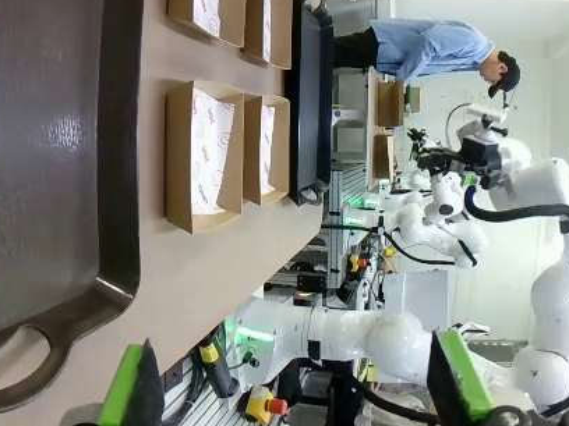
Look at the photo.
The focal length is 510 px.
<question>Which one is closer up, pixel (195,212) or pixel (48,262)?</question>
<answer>pixel (48,262)</answer>
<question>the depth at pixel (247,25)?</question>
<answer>24.7 inches</answer>
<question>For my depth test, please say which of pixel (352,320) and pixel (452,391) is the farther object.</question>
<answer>pixel (352,320)</answer>
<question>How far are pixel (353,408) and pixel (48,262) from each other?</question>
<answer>125.0 inches</answer>
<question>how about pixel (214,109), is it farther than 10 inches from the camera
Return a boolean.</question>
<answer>true</answer>
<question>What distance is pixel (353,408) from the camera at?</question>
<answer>124.3 inches</answer>
